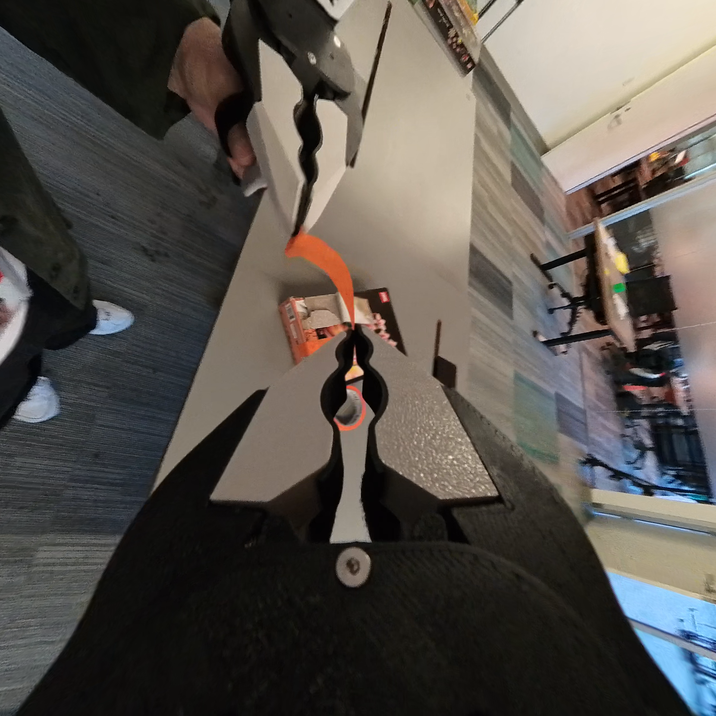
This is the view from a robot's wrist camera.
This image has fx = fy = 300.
For this image, is pixel (19, 597) less than 200 centimetres away from the camera? Write 1 for yes and 0 for no. 1
what depth is pixel (521, 502) at
A rough figure will do. 6 centimetres
What is the depth separation between pixel (279, 608) and pixel (616, 267), the farther of the two? A rough figure will do. 316 centimetres
Is pixel (76, 222) nearer the camera than pixel (209, 58), or is it the reverse? Pixel (209, 58)
Can you estimate how far pixel (279, 608) is from pixel (76, 222)? A rough figure will do. 146 centimetres
distance from camera to pixel (123, 396)? A rough figure will do. 102 centimetres
